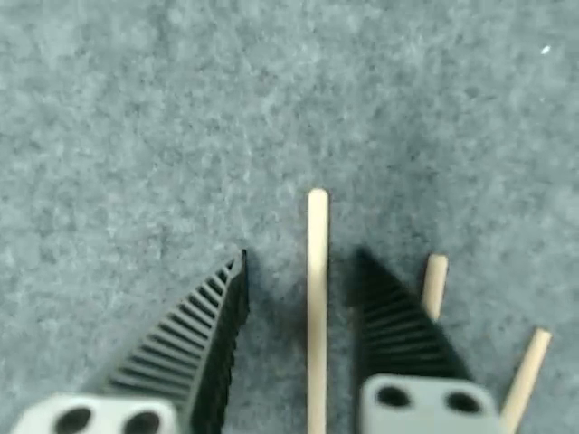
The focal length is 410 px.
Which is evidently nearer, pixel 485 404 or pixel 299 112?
pixel 485 404

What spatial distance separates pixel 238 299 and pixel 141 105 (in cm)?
5.6

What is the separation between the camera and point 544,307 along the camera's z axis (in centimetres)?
13.1

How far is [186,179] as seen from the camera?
0.354ft

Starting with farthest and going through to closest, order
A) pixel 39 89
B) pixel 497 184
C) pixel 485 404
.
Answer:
1. pixel 497 184
2. pixel 39 89
3. pixel 485 404

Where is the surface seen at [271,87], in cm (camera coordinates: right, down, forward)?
(-0.4, -3.4, 10.6)

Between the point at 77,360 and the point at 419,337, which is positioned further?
the point at 77,360

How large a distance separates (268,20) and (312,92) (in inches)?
0.82

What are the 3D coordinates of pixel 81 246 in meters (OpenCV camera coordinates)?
(-0.054, 0.007, 0.108)

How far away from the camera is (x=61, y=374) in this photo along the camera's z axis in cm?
11.4

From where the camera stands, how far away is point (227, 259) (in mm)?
114

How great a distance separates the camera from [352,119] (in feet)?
0.364

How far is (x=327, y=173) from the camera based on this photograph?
0.113m

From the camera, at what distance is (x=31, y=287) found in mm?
108

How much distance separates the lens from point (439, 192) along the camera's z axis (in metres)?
0.119

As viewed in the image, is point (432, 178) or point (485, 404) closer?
point (485, 404)

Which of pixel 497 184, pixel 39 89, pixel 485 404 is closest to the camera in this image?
pixel 485 404

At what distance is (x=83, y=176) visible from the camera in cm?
10.4

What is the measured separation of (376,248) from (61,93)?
0.092 meters

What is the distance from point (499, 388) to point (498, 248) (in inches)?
1.90

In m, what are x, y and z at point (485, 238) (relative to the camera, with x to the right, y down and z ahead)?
(0.060, 0.006, 0.124)

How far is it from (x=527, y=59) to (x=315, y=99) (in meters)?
0.061

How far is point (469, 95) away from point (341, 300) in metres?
0.068
